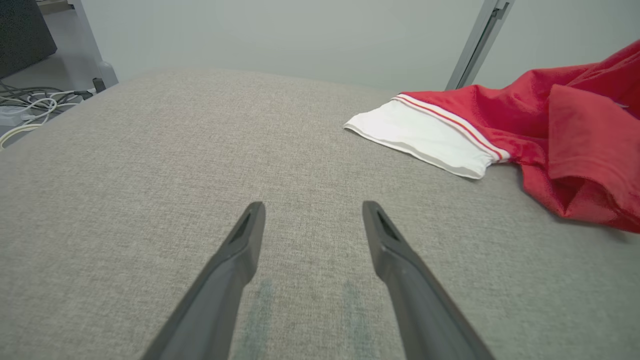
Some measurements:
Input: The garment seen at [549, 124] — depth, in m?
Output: 0.213
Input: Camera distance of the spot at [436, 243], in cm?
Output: 16.6
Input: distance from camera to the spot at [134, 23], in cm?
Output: 59.4
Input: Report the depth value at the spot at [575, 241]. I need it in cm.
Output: 18.0
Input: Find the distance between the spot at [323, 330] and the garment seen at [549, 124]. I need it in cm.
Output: 25.9
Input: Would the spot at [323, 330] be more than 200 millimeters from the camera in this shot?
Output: No
